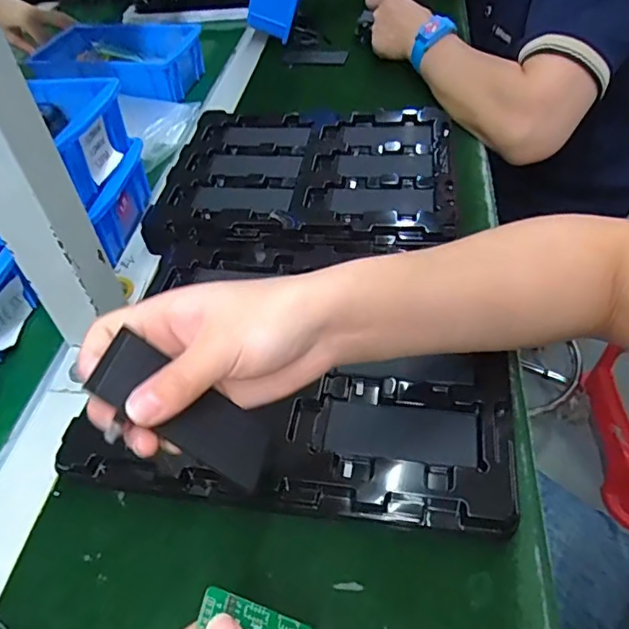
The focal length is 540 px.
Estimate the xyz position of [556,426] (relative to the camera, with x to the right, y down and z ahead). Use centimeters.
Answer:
(53.4, 24.7, 120.0)

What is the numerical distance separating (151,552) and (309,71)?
639mm

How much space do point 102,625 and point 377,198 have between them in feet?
1.24

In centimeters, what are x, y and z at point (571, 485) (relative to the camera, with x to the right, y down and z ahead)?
(52.8, 35.0, 111.8)

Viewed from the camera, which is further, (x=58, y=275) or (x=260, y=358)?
(x=58, y=275)

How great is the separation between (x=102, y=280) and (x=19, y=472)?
0.14 metres

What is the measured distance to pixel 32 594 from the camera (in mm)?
306

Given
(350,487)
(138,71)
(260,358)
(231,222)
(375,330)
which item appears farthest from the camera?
(138,71)

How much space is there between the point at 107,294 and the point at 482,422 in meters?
0.28

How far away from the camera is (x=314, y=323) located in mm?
258

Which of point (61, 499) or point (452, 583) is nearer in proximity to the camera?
point (452, 583)

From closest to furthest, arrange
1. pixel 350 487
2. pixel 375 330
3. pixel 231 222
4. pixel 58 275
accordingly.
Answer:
pixel 375 330 → pixel 350 487 → pixel 58 275 → pixel 231 222

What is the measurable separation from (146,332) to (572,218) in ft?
0.87

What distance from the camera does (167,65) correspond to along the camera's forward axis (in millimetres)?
660

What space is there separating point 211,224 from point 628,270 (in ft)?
1.07

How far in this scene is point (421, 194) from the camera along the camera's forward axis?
0.49 metres

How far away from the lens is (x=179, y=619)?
0.29 metres

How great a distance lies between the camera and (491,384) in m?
0.37

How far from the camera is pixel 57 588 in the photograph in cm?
30.7

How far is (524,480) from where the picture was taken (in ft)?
1.08

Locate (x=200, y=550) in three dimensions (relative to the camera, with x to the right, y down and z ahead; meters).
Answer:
(-0.066, 0.137, 0.316)

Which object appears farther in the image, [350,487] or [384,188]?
[384,188]

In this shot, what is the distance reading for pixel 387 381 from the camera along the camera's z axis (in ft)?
1.20
